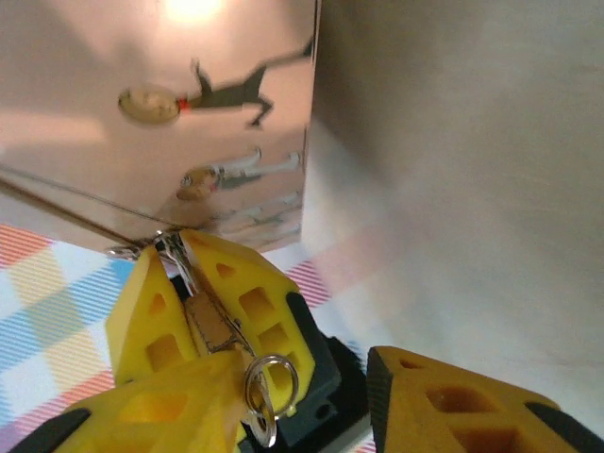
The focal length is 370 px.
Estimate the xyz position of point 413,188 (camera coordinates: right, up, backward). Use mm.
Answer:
(48, 16, -152)

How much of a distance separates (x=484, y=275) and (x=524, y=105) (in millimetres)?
71

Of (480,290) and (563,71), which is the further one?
(480,290)

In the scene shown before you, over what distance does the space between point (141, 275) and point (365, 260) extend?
20.3cm

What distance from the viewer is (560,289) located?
0.101 metres

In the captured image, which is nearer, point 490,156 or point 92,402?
point 92,402

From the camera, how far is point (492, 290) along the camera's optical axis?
0.440 ft

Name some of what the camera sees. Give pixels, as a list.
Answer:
- key ring (272, 382)

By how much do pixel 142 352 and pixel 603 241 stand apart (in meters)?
0.117

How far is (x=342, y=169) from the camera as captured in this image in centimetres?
22.7

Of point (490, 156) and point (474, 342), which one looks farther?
point (474, 342)

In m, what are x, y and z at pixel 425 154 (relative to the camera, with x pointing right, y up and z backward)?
(0.045, 0.026, -0.131)

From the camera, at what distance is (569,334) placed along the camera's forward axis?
0.107 meters

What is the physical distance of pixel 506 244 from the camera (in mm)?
113

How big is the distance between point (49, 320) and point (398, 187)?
2.461 ft

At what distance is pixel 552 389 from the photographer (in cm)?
12.9

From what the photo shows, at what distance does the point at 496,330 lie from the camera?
0.146 meters

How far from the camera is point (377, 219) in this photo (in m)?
0.212
